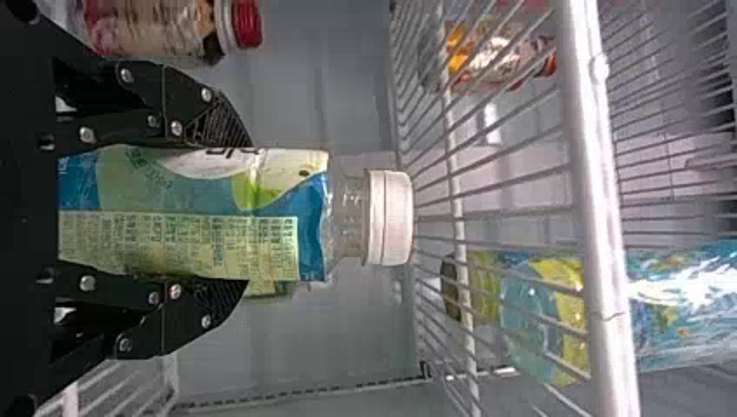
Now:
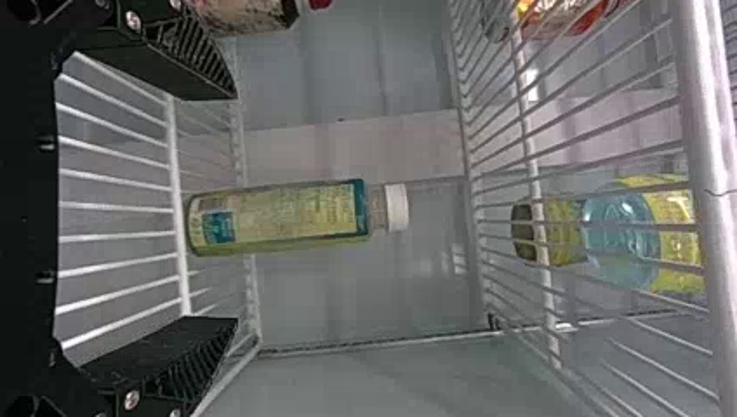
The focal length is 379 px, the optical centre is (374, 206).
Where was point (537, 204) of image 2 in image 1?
[462, 266]
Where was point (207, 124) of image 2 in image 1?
hidden
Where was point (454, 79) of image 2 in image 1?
[394, 120]
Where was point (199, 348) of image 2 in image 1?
out of view
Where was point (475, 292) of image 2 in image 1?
[409, 337]
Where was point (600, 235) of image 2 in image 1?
[513, 314]
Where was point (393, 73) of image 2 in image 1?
[333, 111]
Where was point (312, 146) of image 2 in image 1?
hidden
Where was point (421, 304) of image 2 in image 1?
[354, 350]
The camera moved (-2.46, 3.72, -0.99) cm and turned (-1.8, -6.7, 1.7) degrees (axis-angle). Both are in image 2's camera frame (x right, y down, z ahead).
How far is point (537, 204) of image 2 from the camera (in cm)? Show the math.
In image 1: (462, 266)
Lens distortion: small
Without the rotation = (462, 266) rotated by (1.8, 6.7, -1.7) degrees = (511, 252)
Shift in y = 252 - 204 = 48 px
Pixels from centre = 252 - 206 = 46 px
Depth = (focal length × move down - pixels from centre × move ahead) / shift = (379 × 3.72 - 46 × (-0.99)) / 48 = (1409.88 - (-45.54)) / 48 = 1455.42 / 48 = 30.3 cm
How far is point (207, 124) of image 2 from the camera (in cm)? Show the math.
In image 1: hidden, so can't triangulate
Estimated depth ≈ 46.0 cm
